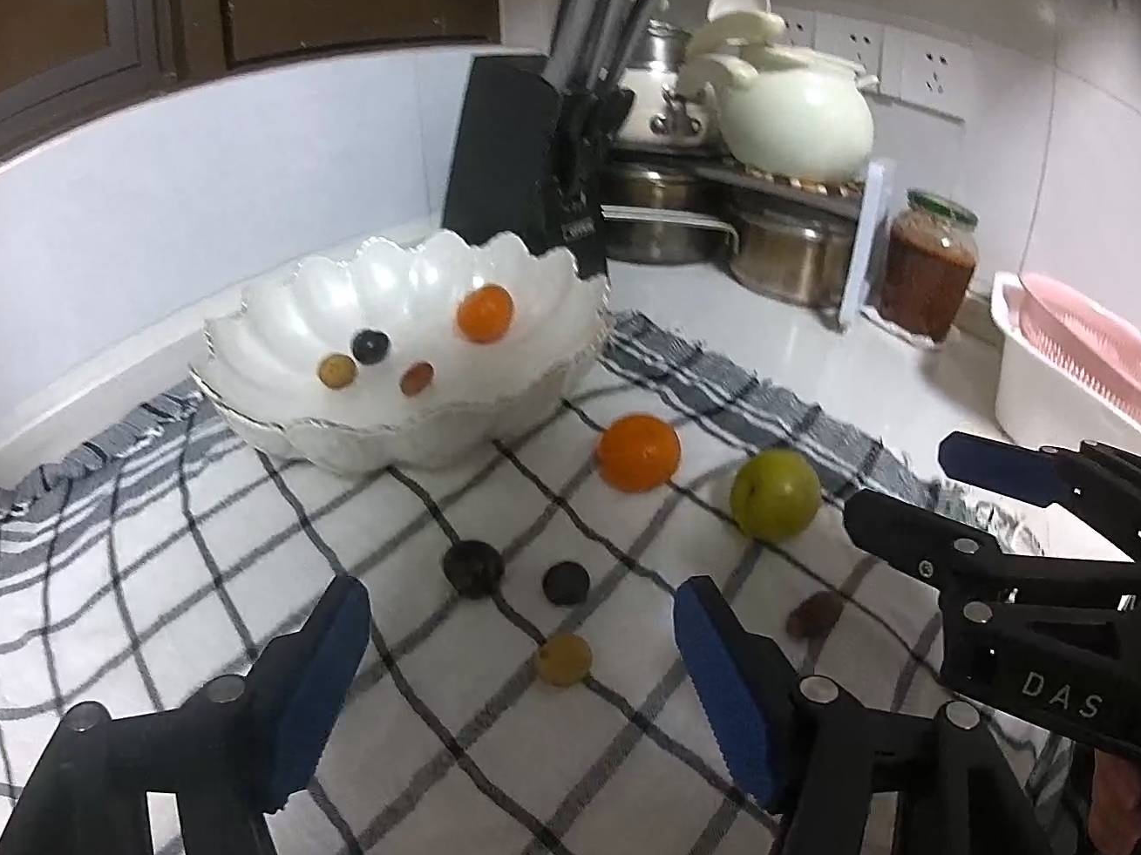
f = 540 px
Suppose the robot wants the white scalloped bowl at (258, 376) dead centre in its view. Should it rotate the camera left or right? Left.
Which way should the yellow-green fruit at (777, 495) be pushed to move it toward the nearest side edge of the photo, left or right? Right.
